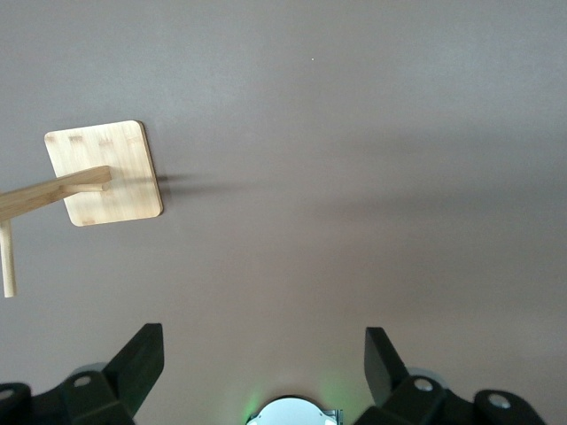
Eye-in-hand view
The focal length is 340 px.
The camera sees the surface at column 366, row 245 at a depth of 0.60 m.
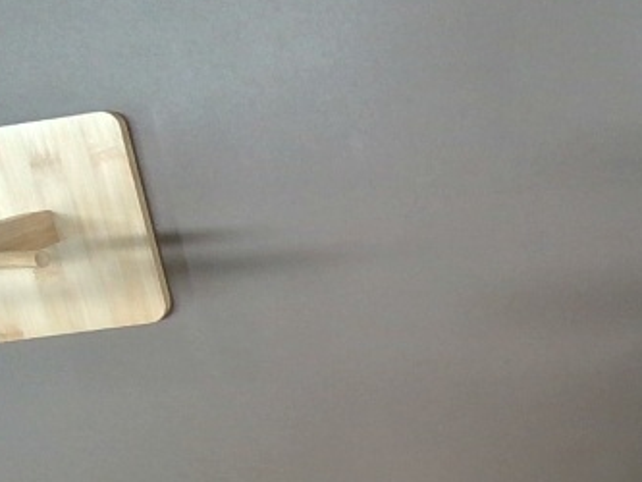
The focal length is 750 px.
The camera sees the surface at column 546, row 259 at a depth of 0.55 m.
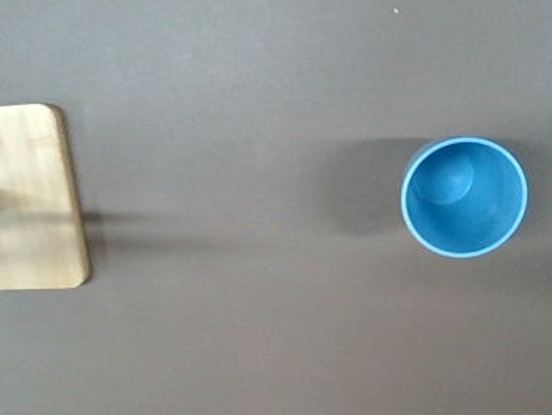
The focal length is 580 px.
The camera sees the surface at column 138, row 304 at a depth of 0.53 m.
